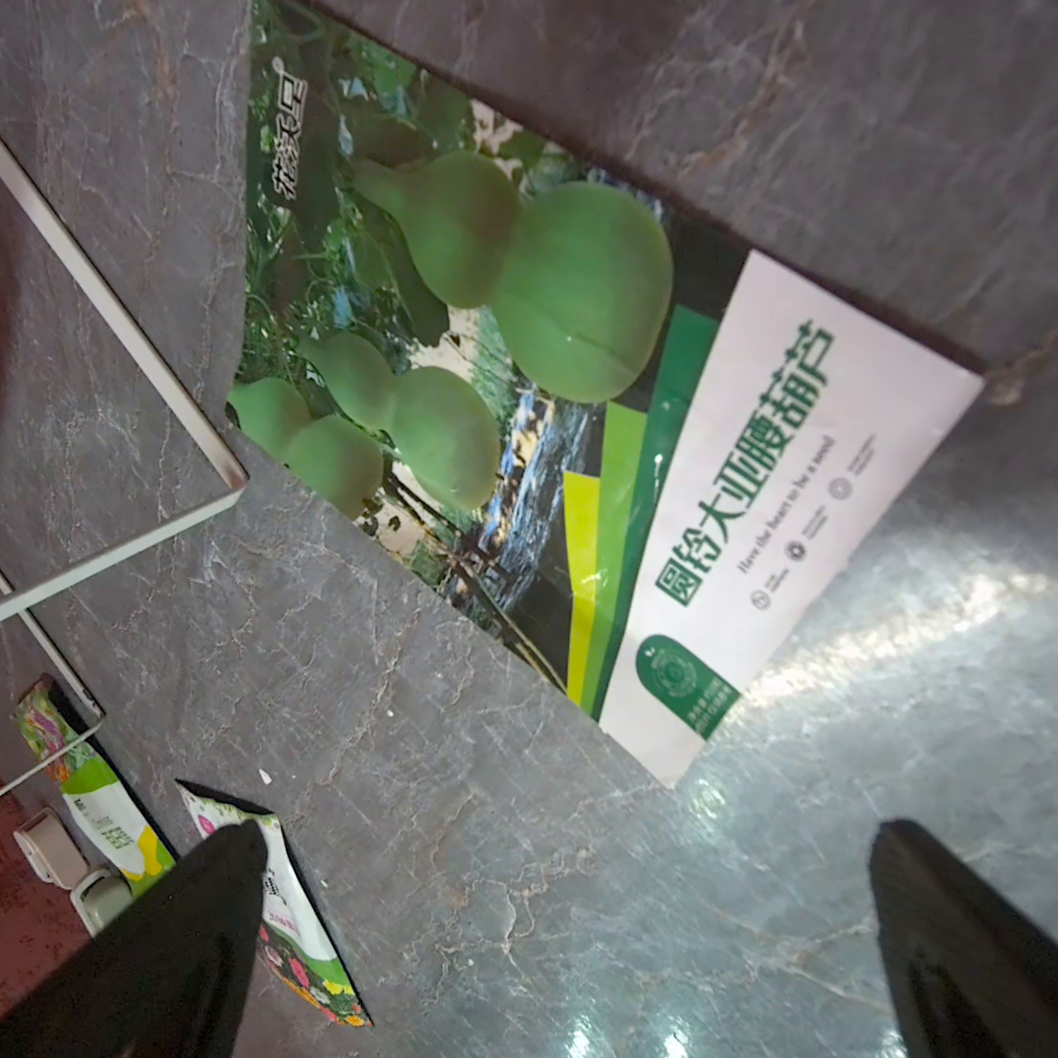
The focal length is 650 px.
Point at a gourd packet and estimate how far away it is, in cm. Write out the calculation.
Location: (543, 381)
Edge pixels: (247, 135), (826, 584)
Apparent size = √((826 − 247)² + (584 − 135)²) = 733 px
Real size ≈ 17.6 cm
Distance from the camera = focal length × real size ÷ apparent size = 650 × 17.6 ÷ 733 = 15.6 cm
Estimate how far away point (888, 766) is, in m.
0.147
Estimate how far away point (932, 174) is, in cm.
10.4
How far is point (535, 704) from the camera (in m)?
0.201
